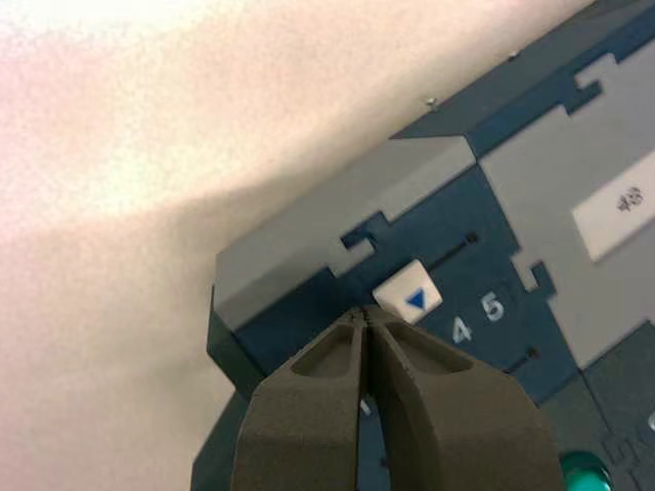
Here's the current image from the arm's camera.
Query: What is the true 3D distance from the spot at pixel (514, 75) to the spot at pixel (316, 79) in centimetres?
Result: 9 cm
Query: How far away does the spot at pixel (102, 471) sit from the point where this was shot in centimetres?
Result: 23 cm
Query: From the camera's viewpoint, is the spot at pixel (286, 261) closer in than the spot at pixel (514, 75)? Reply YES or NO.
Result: YES
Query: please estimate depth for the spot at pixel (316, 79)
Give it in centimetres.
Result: 22 cm
